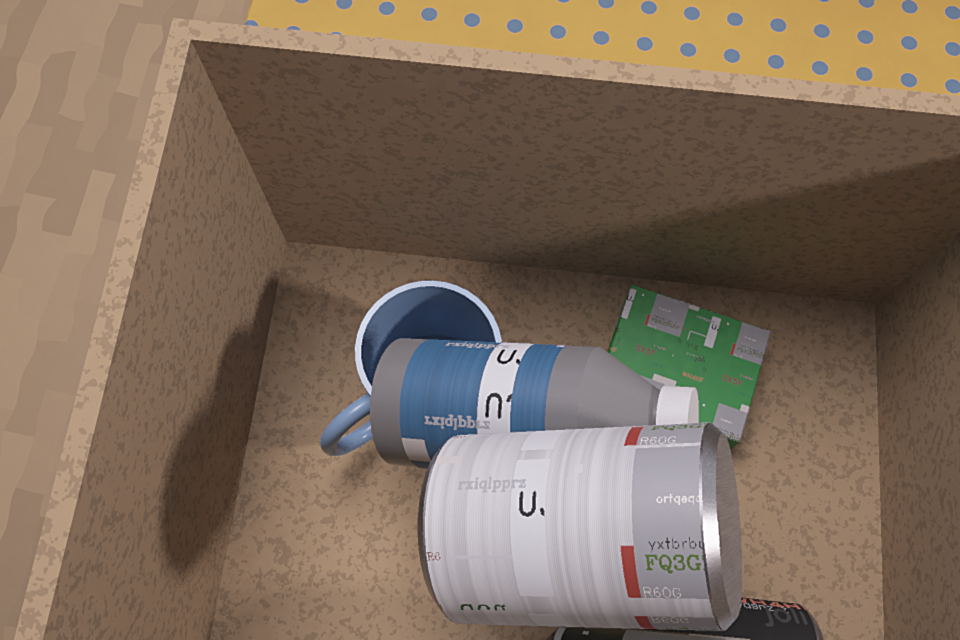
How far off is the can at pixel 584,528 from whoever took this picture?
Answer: 32.2cm
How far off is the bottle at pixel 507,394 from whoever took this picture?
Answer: 40.0cm
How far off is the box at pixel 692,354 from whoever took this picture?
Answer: 55.4cm
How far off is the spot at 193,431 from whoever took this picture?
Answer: 46.1cm
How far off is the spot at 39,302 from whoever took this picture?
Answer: 133.2cm
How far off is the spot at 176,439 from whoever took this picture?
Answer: 43.7cm
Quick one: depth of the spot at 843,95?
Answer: 39.5cm
